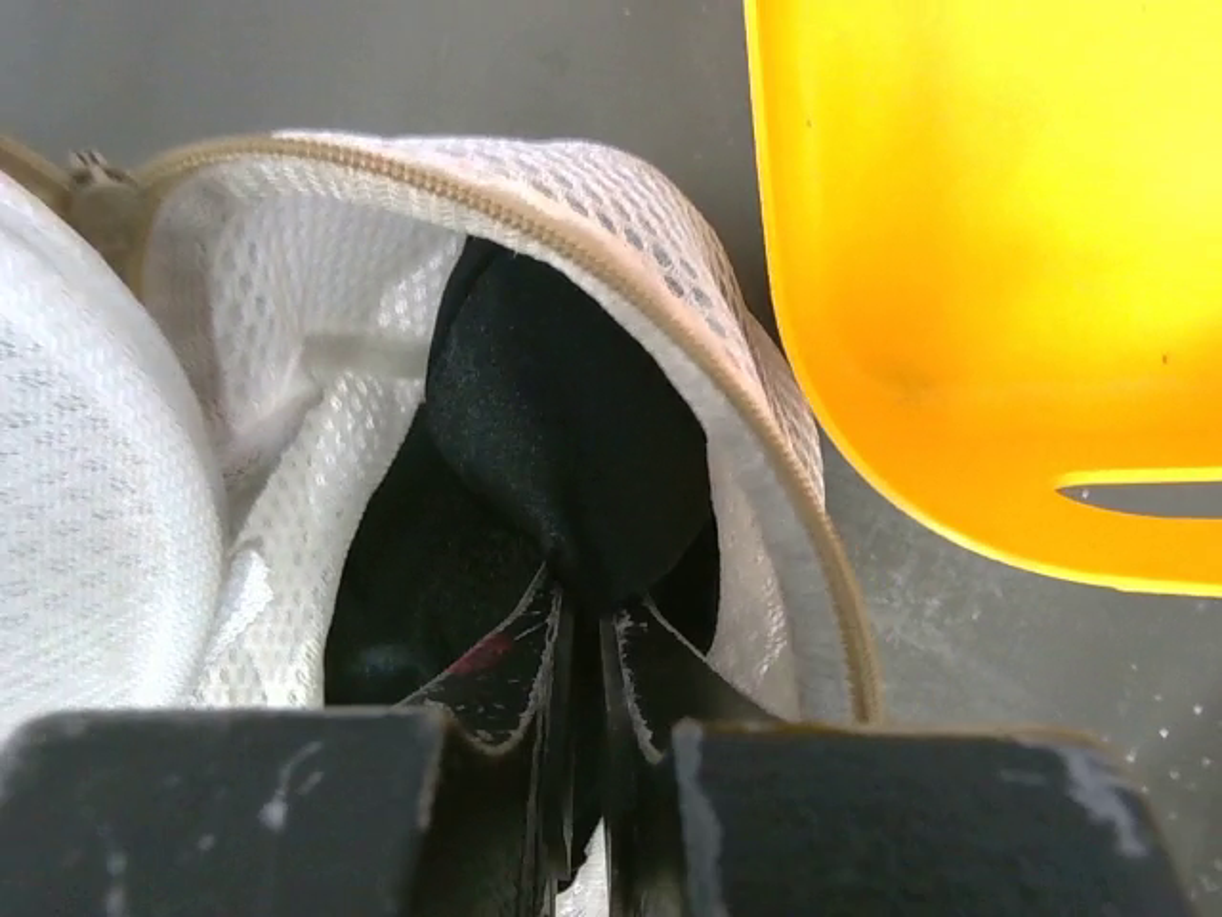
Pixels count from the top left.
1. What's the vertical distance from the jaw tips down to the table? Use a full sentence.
To bring its tips level with the table, the hand must descend 9.4cm.
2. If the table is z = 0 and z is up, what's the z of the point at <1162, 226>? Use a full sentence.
Measured up from the table, the point at <1162, 226> is at 0.0cm.
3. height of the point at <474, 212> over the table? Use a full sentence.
Measured up from the table, the point at <474, 212> is at 14.7cm.
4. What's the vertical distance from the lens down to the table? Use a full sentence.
The lens's height over the table is 23.7cm.
